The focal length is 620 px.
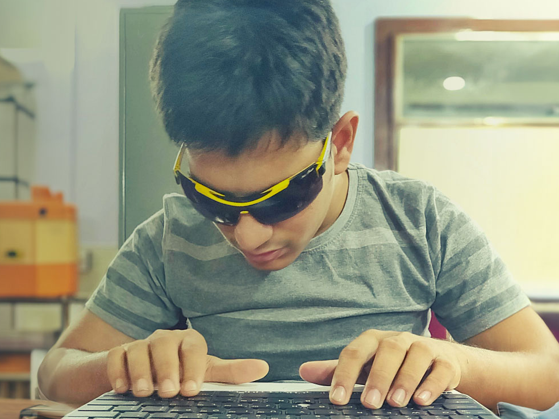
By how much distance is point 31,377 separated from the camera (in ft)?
7.09

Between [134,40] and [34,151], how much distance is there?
1.81m

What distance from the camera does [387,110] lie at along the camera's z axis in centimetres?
281

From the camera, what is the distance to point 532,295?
2751mm

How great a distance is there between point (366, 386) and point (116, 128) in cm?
77

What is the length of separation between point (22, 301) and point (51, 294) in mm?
122

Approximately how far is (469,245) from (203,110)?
0.45 meters

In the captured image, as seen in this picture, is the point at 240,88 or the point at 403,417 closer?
the point at 403,417

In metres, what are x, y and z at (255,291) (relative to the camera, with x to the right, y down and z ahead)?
(-0.04, 0.12, 0.90)

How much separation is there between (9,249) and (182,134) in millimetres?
2156

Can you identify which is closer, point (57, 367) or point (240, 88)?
point (240, 88)

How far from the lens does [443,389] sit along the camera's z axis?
20.0 inches

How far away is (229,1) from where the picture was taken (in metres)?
0.73

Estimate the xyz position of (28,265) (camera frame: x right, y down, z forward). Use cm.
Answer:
(-103, 23, 255)

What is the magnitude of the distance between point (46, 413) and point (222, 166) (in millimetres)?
303

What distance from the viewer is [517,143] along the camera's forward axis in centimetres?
287

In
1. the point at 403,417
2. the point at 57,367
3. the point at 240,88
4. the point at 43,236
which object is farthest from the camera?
the point at 43,236

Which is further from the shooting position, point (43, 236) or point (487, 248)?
point (43, 236)

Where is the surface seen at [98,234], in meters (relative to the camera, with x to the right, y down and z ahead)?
(-0.70, 0.10, 2.41)

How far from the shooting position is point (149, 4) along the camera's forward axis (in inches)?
43.4

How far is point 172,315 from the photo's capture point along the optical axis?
969mm

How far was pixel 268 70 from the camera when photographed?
664mm

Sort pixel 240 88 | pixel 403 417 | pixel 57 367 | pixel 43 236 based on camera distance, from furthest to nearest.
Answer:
pixel 43 236 > pixel 57 367 > pixel 240 88 > pixel 403 417
